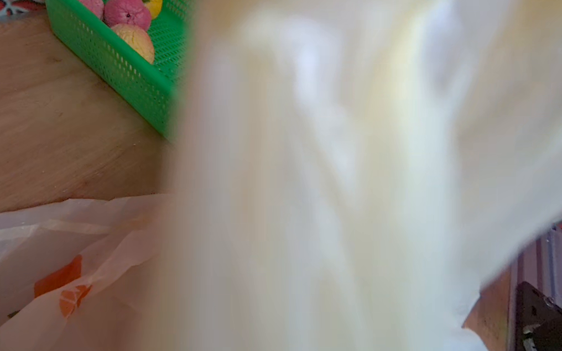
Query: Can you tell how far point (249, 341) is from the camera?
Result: The camera is 0.090 metres from point (249, 341).
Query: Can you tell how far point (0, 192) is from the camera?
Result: The camera is 0.310 metres from point (0, 192).
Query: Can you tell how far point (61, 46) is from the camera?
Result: The camera is 0.450 metres from point (61, 46).
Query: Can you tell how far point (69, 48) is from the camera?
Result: The camera is 0.445 metres from point (69, 48).
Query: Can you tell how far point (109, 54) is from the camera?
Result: The camera is 0.388 metres from point (109, 54).
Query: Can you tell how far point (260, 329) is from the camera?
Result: The camera is 0.091 metres from point (260, 329).
